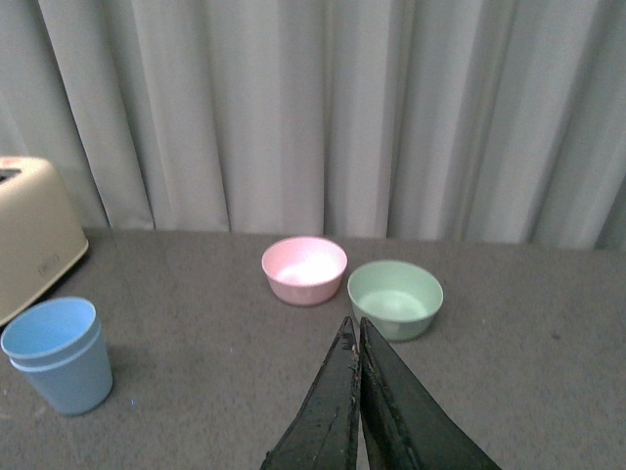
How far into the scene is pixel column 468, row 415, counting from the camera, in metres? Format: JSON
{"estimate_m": 0.388}
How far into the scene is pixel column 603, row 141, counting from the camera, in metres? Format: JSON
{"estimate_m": 0.587}
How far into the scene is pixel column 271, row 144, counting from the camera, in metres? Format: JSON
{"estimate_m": 0.601}
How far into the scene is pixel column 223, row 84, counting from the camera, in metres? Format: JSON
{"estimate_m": 0.574}
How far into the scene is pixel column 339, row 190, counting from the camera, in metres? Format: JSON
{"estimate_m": 0.653}
